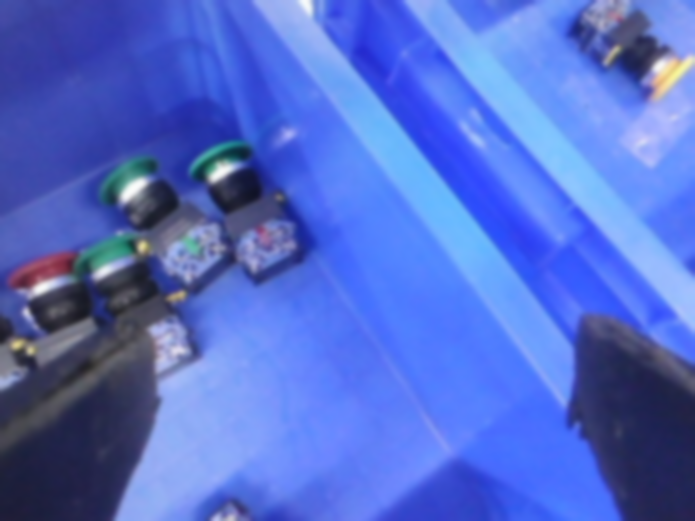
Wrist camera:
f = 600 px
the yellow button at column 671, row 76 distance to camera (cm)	40
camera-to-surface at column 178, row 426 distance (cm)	33
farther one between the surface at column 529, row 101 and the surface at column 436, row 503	surface at column 436, row 503
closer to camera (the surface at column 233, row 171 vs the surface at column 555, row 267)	surface at column 555, row 267
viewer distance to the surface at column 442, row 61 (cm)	24
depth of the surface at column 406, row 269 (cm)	25
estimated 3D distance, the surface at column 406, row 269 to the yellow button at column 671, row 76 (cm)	28
